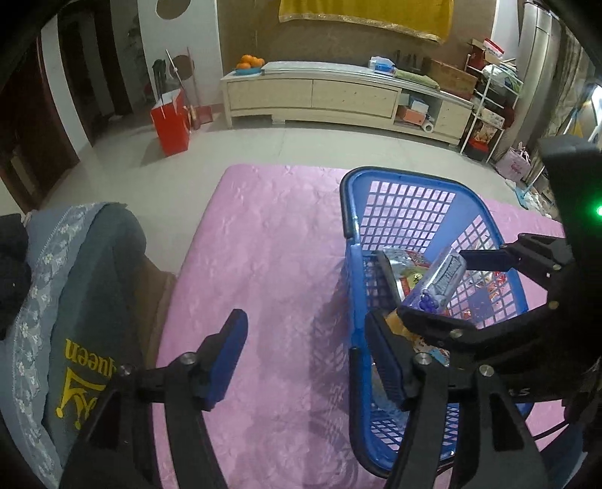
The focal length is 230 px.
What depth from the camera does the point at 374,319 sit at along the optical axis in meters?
0.108

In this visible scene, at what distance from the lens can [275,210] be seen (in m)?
0.343

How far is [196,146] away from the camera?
1229mm

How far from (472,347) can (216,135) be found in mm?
1600

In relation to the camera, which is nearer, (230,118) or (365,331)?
(365,331)

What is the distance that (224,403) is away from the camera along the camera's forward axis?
7.60 inches

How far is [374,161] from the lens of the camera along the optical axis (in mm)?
1139

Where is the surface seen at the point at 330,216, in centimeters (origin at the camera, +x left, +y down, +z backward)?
(-3.9, -5.4, -34.0)

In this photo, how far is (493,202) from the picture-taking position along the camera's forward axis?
15.29 inches

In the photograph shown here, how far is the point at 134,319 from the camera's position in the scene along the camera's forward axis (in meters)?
0.396

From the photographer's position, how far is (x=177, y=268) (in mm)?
766

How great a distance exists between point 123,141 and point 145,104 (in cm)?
109.6

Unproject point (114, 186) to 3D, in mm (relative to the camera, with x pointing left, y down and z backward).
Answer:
(1222, -425, -1059)

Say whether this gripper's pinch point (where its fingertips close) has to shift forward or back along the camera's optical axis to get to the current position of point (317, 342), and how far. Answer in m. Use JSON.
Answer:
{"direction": "forward", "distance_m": 0.107}

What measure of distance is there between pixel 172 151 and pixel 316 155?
2.948ft

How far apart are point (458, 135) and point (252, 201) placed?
1.685 meters

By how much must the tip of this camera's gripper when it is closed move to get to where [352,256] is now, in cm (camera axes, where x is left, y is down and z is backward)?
(-3.4, -3.2, -2.5)

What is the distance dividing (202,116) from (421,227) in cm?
182.3

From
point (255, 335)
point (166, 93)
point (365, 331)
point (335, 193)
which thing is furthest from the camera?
point (166, 93)

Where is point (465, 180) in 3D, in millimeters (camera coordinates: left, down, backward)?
(-1015, -450, -1133)

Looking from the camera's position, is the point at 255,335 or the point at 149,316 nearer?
the point at 255,335

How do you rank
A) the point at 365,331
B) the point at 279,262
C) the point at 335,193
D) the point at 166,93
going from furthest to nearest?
the point at 166,93, the point at 335,193, the point at 279,262, the point at 365,331

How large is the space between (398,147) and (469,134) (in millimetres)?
629

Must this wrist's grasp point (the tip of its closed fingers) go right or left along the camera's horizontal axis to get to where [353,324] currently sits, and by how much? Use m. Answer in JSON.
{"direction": "right", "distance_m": 0.030}

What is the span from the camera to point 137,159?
47.50 inches

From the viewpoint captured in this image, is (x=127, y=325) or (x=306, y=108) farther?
(x=306, y=108)

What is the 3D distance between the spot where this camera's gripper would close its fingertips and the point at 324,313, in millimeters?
133
